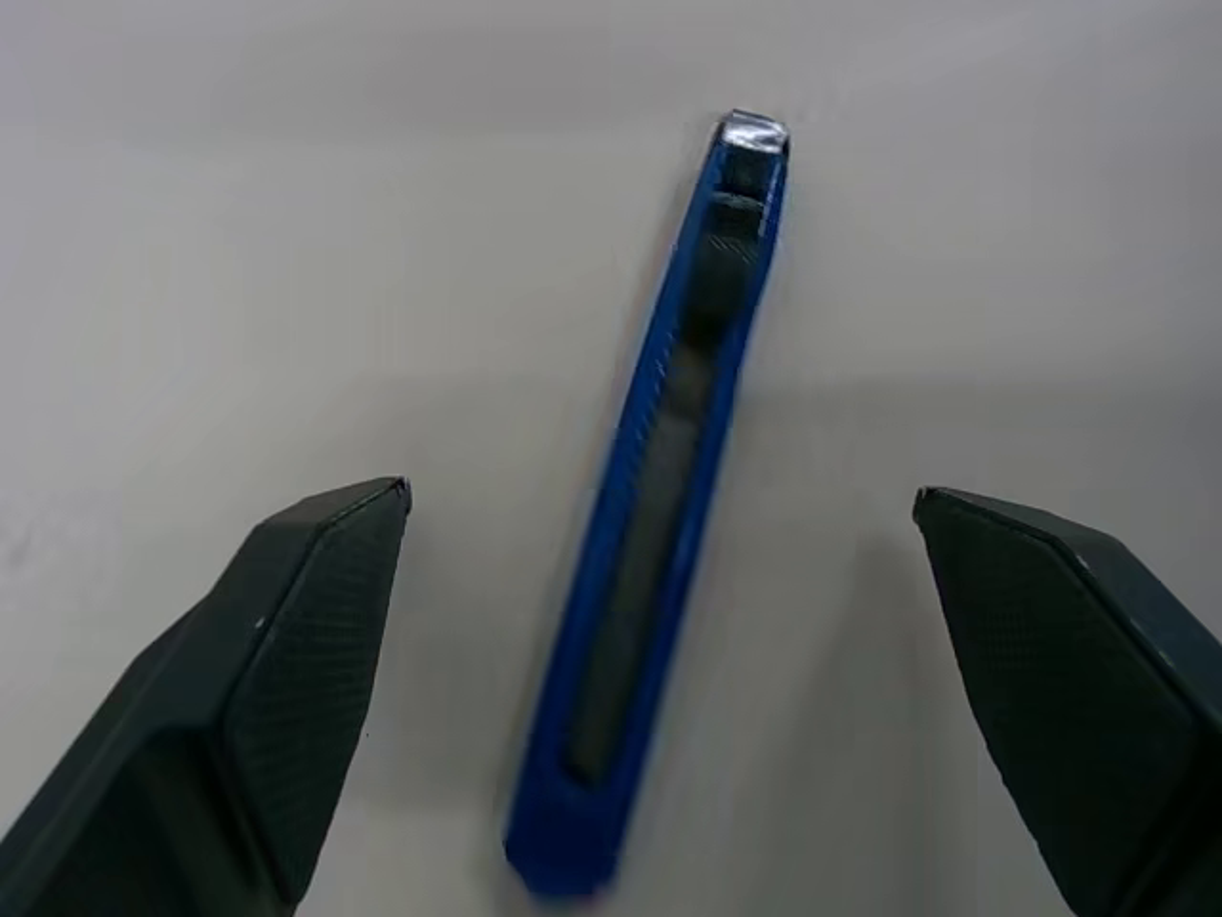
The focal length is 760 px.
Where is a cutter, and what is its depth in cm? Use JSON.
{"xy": [659, 497], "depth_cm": 10.3}
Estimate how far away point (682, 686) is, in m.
0.099
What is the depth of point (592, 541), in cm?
10.1
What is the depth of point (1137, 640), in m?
0.062
